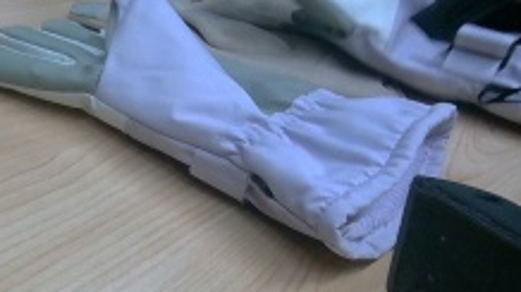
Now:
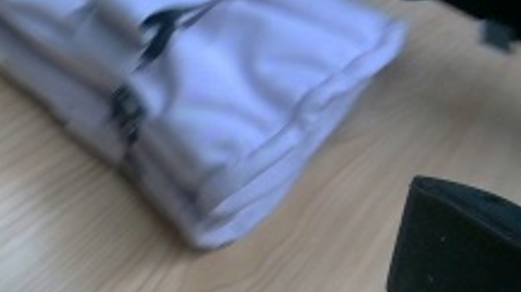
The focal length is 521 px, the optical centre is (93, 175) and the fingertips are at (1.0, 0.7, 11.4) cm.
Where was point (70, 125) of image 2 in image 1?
[192, 169]
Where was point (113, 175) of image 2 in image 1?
[236, 210]
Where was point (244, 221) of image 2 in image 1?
[379, 242]
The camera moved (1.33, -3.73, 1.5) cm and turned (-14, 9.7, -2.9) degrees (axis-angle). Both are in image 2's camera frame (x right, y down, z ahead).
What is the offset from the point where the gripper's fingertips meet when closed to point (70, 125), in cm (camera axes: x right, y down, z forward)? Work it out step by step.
In image 1: (192, 169)
Lens distortion: small
Without the rotation = (192, 169) rotated by (14, -9.7, 2.9) degrees = (107, 43)
Parallax in y = 43 - 125 = -82 px
Pixels from centre = 43 - 175 = -132 px
Depth = (focal length * move down - pixels from centre * move ahead) / parallax = (521 * (-3.73) - (-132) * 1.5) / (-82) = (-1943.33 - (-198)) / (-82) = -1745.33 / (-82) = 21.3 cm
Right of the camera = (x - centre x) * depth / focal length = (70 - 93) * 21.3 / 521 = -0.9 cm
Down from the camera = (y - centre y) * depth / focal length = (125 - 175) * 21.3 / 521 = -2.0 cm
From the fingertips = (right, down, depth) - fingertips = (-0.9, -2.0, 21.3) - (1.0, 0.7, 11.4) = (-1.9, -2.7, 9.9) cm
Between the fingers? no
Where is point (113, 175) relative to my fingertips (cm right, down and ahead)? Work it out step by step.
In image 1: (236, 210)
Lens distortion: small
Without the rotation = (236, 210) rotated by (14, -9.7, 2.9) degrees = (147, 87)
Parallax in y = 87 - 175 = -88 px
Pixels from centre = 87 - 175 = -88 px
Depth = (focal length * move down - pixels from centre * move ahead) / parallax = (521 * (-3.73) - (-88) * 1.5) / (-88) = (-1943.33 - (-132)) / (-88) = -1811.33 / (-88) = 20.6 cm
Right of the camera = (x - centre x) * depth / focal length = (113 - 93) * 20.6 / 521 = 0.8 cm
Down from the camera = (y - centre y) * depth / focal length = (175 - 175) * 20.6 / 521 = 0.0 cm
From the fingertips = (right, down, depth) - fingertips = (0.8, 0.0, 20.6) - (1.0, 0.7, 11.4) = (-0.2, -0.7, 9.2) cm
Between the fingers? no
